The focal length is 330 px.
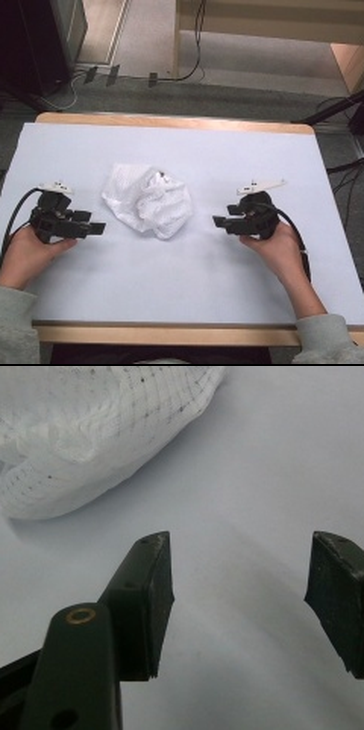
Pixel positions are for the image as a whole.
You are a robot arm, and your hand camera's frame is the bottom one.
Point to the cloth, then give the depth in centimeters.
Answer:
(67, 434), 12.6 centimeters

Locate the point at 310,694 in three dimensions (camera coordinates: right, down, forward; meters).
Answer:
(0.046, 0.053, 0.114)

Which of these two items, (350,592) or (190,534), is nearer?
(350,592)

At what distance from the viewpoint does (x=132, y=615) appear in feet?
0.237

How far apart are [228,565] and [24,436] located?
0.326 ft

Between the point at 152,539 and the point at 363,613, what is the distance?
0.058 meters

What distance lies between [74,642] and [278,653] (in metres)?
0.085

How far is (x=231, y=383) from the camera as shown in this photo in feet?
0.627

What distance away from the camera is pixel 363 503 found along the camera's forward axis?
13.9 centimetres

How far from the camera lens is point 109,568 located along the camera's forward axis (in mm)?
157

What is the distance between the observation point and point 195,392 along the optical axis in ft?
0.497

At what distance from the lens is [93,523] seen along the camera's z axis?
17.2cm

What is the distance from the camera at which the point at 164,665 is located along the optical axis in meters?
0.133

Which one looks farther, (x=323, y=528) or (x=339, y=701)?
(x=323, y=528)

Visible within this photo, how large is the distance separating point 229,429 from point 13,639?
0.479 ft

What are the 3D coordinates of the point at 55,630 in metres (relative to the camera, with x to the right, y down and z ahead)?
(-0.024, 0.016, 0.067)

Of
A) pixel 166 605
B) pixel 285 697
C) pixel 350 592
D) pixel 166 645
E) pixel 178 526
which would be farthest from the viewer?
pixel 178 526

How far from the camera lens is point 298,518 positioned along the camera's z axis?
0.145m
